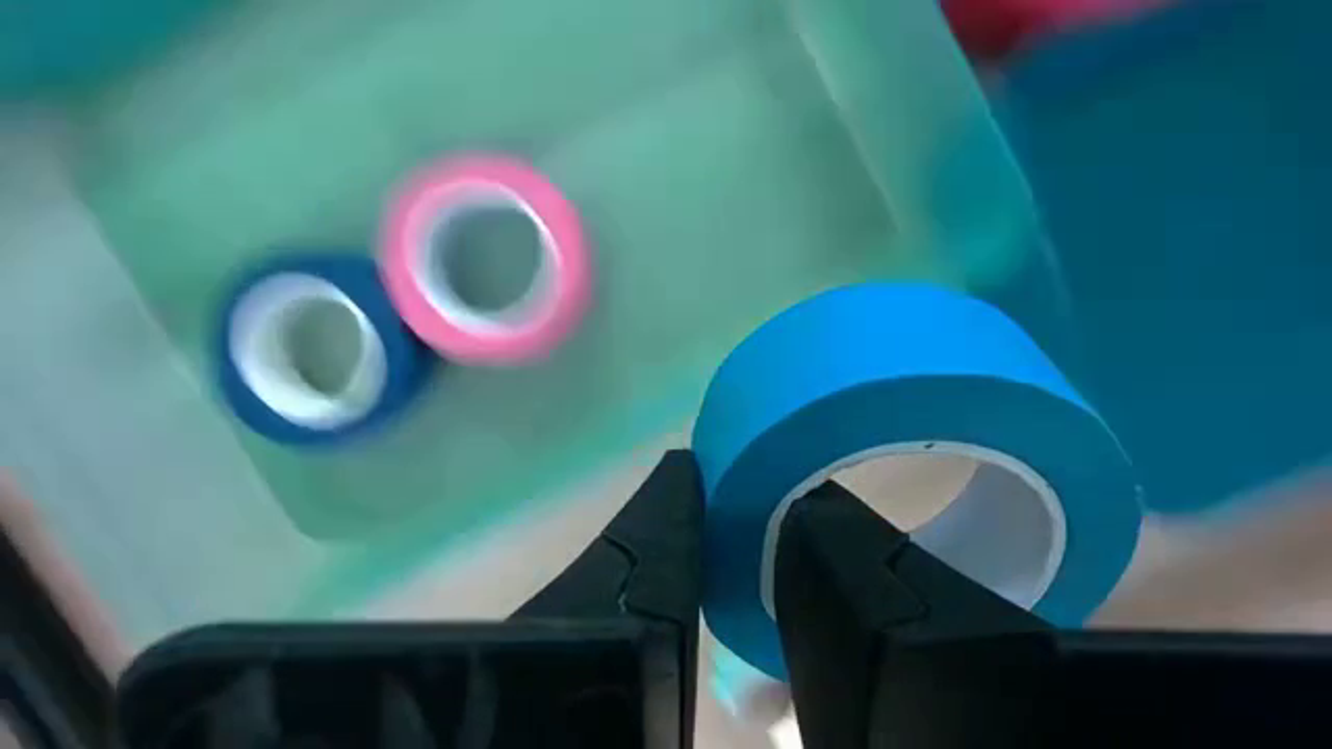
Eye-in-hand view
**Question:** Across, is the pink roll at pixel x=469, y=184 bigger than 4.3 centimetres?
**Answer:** Yes

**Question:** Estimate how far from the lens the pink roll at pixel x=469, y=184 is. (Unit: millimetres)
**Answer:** 200

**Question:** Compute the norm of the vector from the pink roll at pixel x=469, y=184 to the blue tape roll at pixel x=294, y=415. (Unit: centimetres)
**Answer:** 9

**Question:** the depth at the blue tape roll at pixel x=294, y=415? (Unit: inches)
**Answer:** 8

